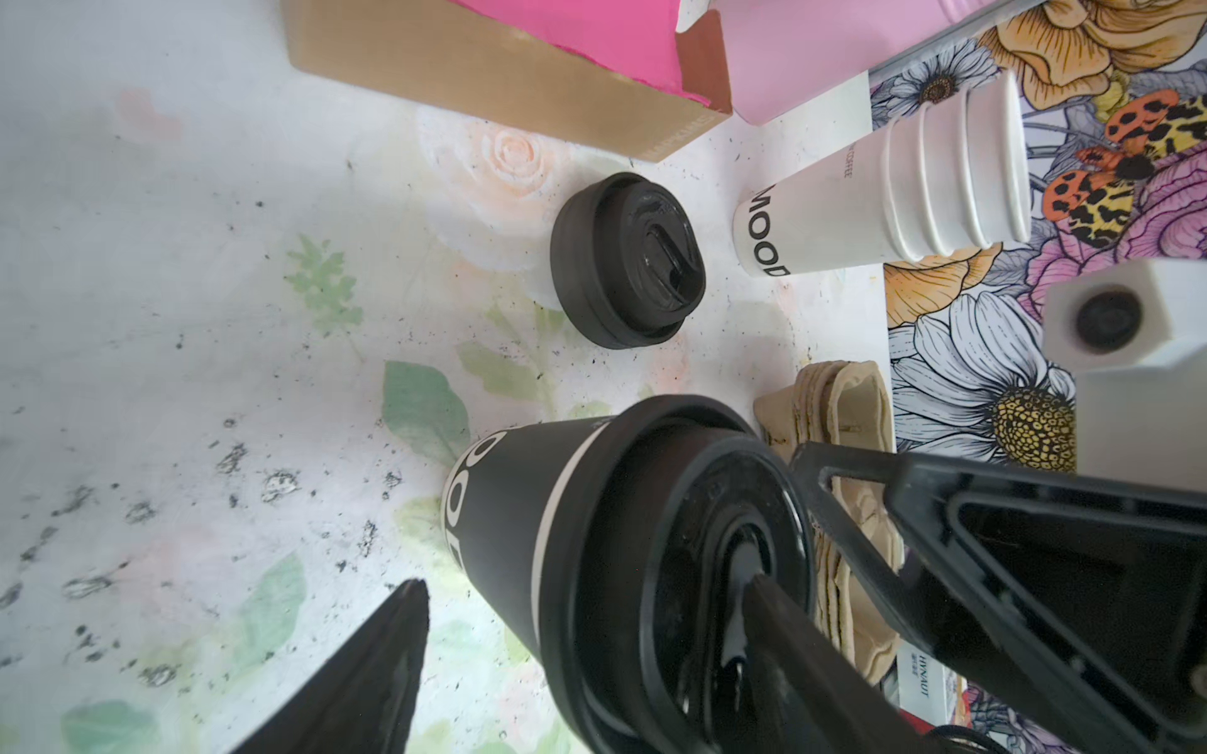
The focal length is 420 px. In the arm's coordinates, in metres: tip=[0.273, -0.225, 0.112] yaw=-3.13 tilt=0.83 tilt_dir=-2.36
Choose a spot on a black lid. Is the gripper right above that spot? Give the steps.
Black lid: at (658, 516)
Spot straight below the gripper: (590, 604)
Error right in the image: about 0.003 m
Error up in the image: about 0.021 m
Image right, in the arm's axes = (cos(yaw), sin(yaw)) = (cos(-3.13), sin(-3.13)) = (-1.000, -0.012)
Image up, in the arm's axes = (-sin(yaw), cos(yaw)) = (0.012, -1.000)
Move = error right * image right + error up * image up = 0.003 * (-1.000, -0.012) + 0.021 * (0.012, -1.000) = (-0.003, -0.021) m
Target = tip + move = (0.273, -0.225) + (-0.003, -0.021) = (0.270, -0.246) m
Distance to move = sqrt((-0.003)^2 + (-0.021)^2) = 0.021 m
Lined up (within 0.02 m)? 0.021 >= 0.02, so no
